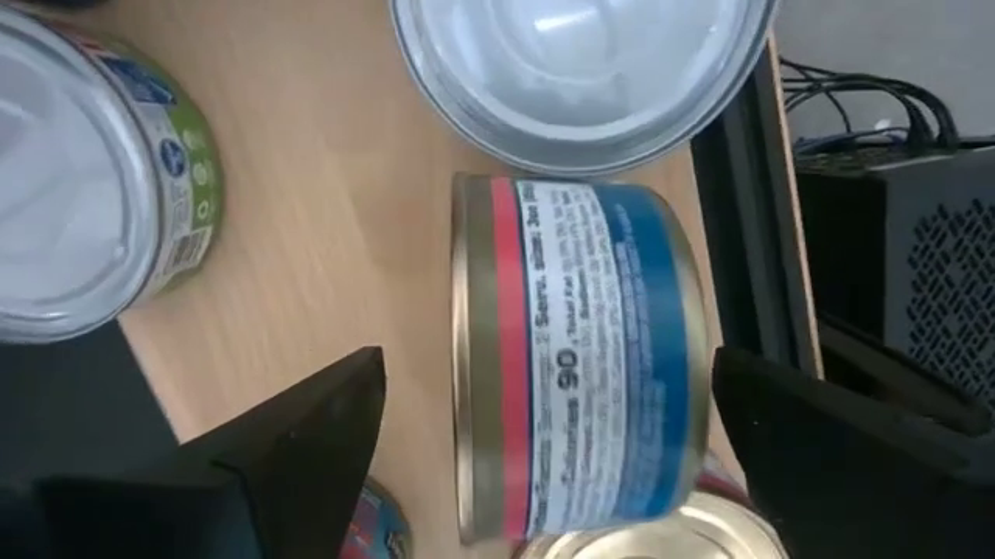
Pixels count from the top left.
What's the distance to the red-and-blue tin at pixel (576, 350) from the camera position? Give it in inches. No need to be exact.
It's roughly 3 inches from the lens.
To aim at the red-and-blue tin at pixel (576, 350), must I shift up or down in what my camera sees?
Shift up, then it points at the red-and-blue tin at pixel (576, 350).
